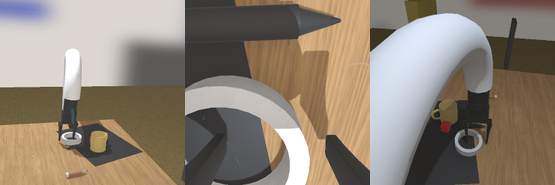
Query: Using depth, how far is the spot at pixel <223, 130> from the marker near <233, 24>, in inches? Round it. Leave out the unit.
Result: 3
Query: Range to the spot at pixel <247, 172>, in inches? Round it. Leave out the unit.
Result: 5
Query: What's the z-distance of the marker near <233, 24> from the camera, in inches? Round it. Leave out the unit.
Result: 3
